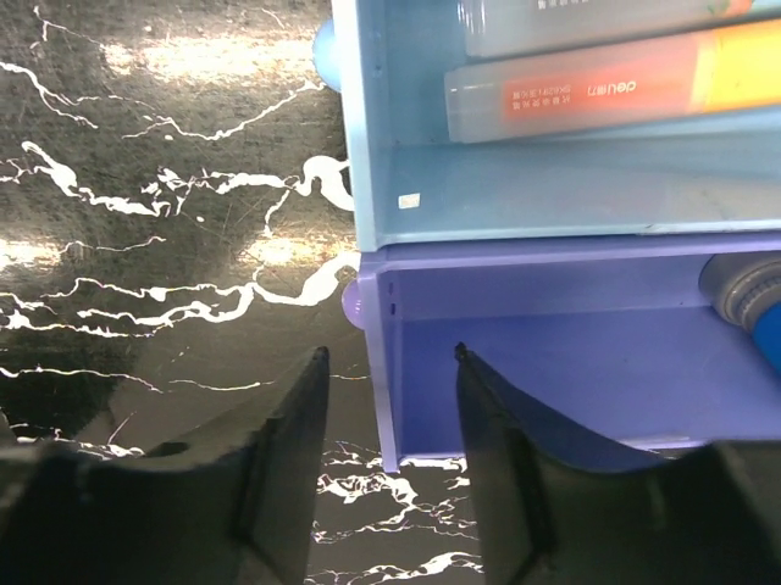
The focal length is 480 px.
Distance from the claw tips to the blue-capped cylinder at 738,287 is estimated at 0.132 m.
